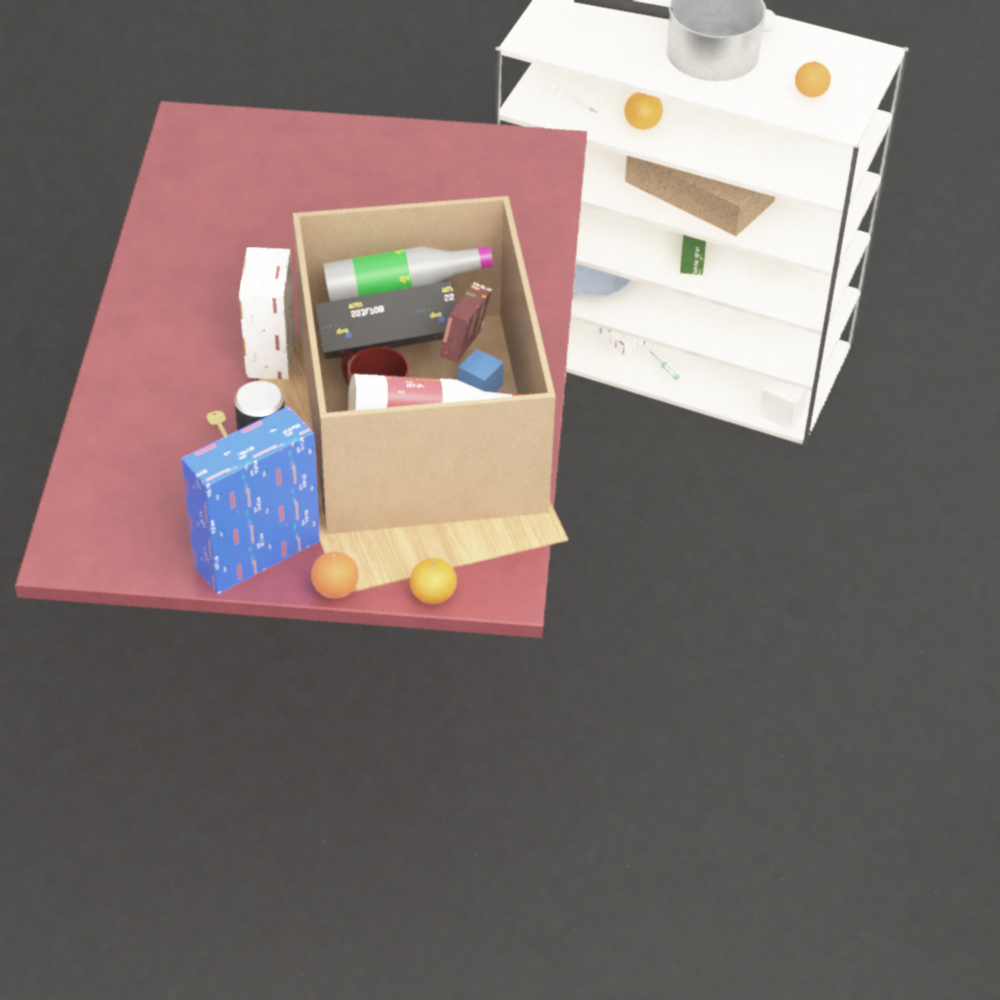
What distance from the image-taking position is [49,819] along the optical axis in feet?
12.358

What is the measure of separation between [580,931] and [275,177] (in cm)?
129.1

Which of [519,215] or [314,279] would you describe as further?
[519,215]

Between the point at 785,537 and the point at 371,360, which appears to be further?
the point at 785,537

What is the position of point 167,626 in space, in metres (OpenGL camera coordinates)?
(-0.594, -0.226, -4.052)

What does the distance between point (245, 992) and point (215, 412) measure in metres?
0.974

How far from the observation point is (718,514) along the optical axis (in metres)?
4.265

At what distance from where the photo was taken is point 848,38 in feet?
13.332

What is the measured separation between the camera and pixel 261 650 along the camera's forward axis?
13.187 feet

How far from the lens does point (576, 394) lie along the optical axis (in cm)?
447.4

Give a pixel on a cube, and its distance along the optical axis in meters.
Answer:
[482,372], 3.165 meters

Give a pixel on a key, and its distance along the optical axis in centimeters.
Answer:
(217, 420), 315.7 centimeters

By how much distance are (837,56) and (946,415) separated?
0.805 meters

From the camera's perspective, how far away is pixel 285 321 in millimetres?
3143

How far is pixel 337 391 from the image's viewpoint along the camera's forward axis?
3.198 m

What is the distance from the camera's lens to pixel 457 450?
2938 mm

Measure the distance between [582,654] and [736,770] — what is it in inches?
14.06

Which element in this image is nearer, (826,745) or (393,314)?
(393,314)

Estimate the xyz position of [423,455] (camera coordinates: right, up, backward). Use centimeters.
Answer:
(-9.9, 5.8, -293.5)
